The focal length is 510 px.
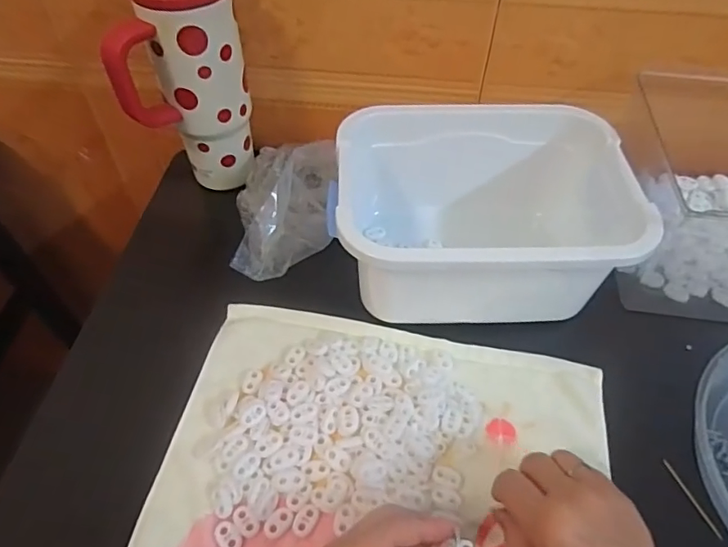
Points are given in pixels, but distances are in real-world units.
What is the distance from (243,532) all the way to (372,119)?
36.0cm

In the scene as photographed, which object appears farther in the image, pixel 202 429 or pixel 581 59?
pixel 581 59

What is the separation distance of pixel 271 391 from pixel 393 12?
1.239 feet

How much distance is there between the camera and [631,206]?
1.353 feet

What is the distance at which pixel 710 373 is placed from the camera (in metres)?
0.41

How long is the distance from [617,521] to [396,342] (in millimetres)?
217

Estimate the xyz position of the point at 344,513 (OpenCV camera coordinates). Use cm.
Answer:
(-1.4, 17.3, 37.0)

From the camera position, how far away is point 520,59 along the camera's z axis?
52.2 cm

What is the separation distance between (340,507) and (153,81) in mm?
424

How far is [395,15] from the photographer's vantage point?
50.6 cm

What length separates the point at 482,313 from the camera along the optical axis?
0.48 metres

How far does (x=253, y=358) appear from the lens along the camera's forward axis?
1.502ft

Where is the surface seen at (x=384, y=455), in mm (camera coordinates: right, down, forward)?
(15, 137, 387)

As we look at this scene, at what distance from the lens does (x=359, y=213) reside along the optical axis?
1.772 ft

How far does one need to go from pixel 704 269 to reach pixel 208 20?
523 mm

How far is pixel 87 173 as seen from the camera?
725 mm

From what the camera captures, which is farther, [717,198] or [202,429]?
[717,198]

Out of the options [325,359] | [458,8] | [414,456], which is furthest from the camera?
[458,8]

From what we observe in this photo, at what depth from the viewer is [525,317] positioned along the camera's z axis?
480mm

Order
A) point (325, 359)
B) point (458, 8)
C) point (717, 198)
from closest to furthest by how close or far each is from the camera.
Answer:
point (325, 359)
point (458, 8)
point (717, 198)

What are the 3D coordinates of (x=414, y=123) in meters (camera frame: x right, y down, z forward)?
(0.048, -0.144, 0.493)

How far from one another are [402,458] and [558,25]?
41.9cm

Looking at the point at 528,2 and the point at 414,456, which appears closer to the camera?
the point at 414,456
